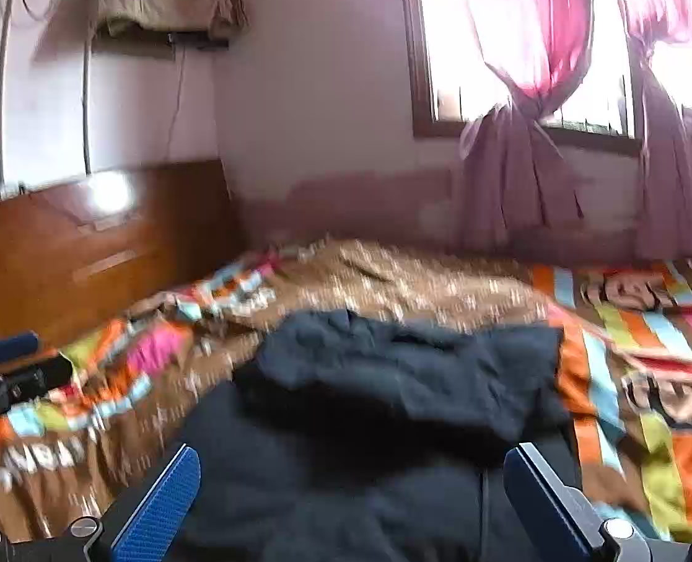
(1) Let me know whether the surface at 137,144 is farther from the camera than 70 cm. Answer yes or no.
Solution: Yes
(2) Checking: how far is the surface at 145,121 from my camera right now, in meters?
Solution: Close to 1.268 m.
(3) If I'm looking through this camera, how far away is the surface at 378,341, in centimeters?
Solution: It's 64.0 cm away.
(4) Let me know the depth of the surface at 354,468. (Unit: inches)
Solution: Close to 15.9 in.
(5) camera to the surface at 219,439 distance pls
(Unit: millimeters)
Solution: The surface at 219,439 sits about 442 mm away.
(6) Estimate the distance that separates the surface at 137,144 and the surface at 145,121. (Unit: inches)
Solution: About 4.4 in, straight-line.
